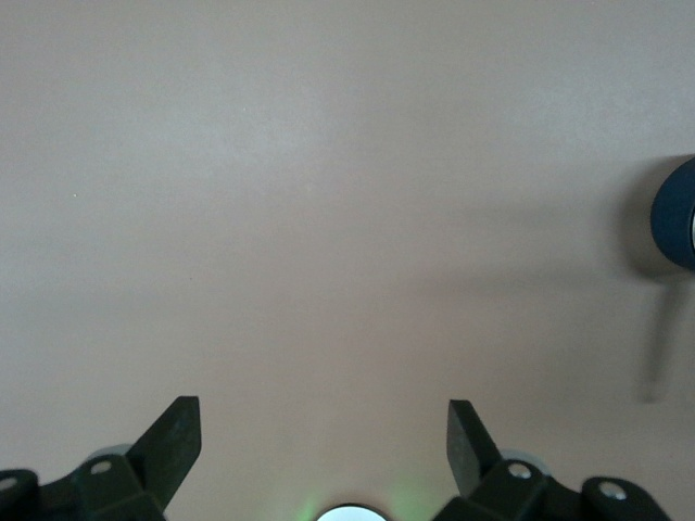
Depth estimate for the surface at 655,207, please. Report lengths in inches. 21.6
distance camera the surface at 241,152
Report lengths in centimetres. 57.9
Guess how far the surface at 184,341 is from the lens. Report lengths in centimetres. 65.1
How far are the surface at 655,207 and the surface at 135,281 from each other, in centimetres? 73.8
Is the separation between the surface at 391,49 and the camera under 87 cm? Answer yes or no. yes
